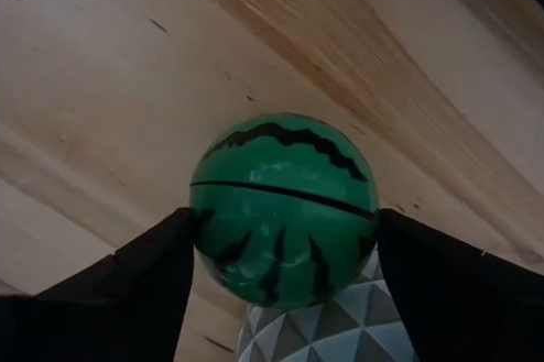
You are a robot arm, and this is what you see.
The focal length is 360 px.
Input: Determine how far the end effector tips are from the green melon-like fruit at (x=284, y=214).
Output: 18 mm away.
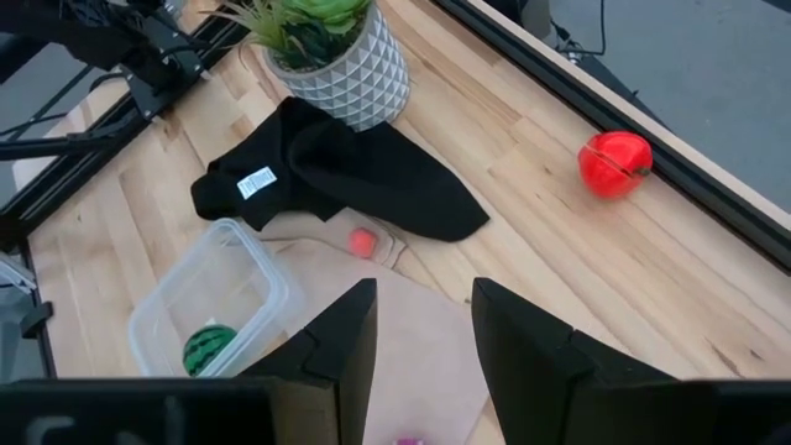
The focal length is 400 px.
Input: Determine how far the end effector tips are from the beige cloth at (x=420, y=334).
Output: 305 mm away.
